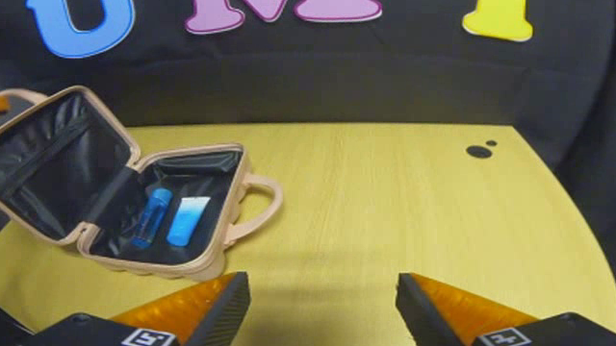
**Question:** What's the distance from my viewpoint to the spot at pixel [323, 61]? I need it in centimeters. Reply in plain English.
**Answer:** The spot at pixel [323, 61] has a depth from the camera of 55.1 centimeters.

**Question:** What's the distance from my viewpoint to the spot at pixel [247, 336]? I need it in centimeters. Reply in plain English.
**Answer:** The spot at pixel [247, 336] has a depth from the camera of 27.2 centimeters.

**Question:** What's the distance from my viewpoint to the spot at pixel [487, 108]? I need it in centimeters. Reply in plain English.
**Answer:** The spot at pixel [487, 108] has a depth from the camera of 58.4 centimeters.

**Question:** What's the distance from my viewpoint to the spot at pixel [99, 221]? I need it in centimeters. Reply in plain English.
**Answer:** The spot at pixel [99, 221] has a depth from the camera of 39.7 centimeters.

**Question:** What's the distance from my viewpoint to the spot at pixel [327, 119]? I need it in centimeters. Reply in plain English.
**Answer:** The spot at pixel [327, 119] has a depth from the camera of 67.7 centimeters.

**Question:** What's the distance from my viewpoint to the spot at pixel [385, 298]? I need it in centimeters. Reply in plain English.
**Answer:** The spot at pixel [385, 298] has a depth from the camera of 30.3 centimeters.

